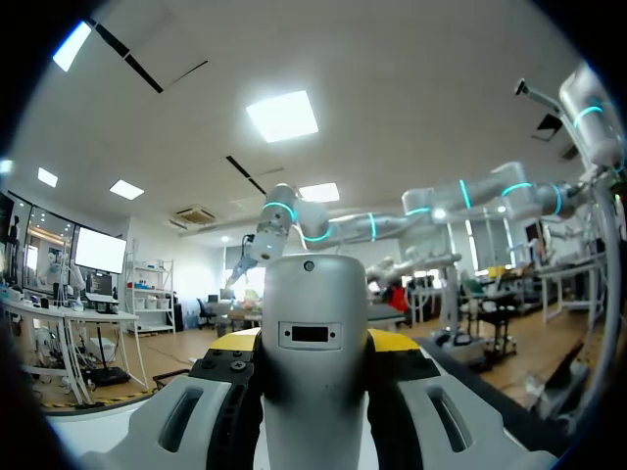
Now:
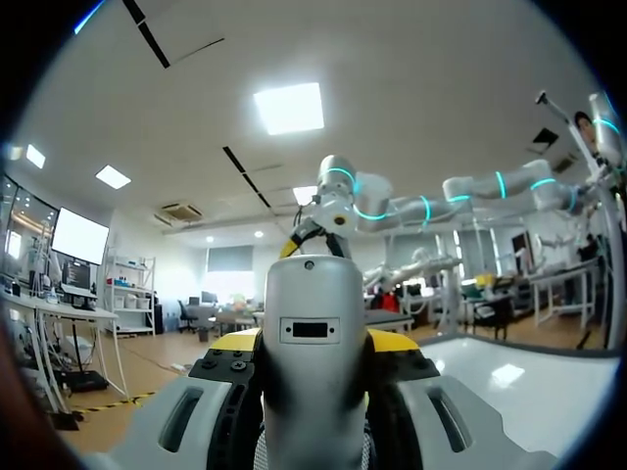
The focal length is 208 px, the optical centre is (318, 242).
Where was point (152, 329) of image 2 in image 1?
[172, 327]
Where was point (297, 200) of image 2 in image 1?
[304, 198]
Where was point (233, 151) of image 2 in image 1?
[236, 159]
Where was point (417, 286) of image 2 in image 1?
[429, 278]
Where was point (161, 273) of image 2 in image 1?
[179, 274]
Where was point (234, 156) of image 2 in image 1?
[238, 163]
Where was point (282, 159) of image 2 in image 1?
[284, 162]
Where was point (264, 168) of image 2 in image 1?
[267, 172]
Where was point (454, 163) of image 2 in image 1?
[456, 154]
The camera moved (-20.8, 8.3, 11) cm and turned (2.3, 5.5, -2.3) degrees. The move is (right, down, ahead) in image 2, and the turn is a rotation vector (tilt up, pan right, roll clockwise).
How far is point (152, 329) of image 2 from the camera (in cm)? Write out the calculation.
Match in image 1: (172, 327)
Lens distortion: too large to triangulate
Depth by eye ≈ 308.6 cm
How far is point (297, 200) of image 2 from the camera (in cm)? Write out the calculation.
Match in image 1: (304, 198)
Lens distortion: small
Without the rotation = (304, 198) rotated by (-2.3, -5.5, 2.3) degrees = (286, 205)
Disparity in x = 286 − 297 = -11 px
Pixels from centre = 286 − 318 = -32 px
Depth = (focal length × move right − pixels from centre × move ahead) ÷ disparity = (208 × (-20.8) − (-32) × 11) ÷ (-11) = (-4326.4 − (-352)) ÷ (-11) = -3974.4 ÷ (-11) = 361.3 cm
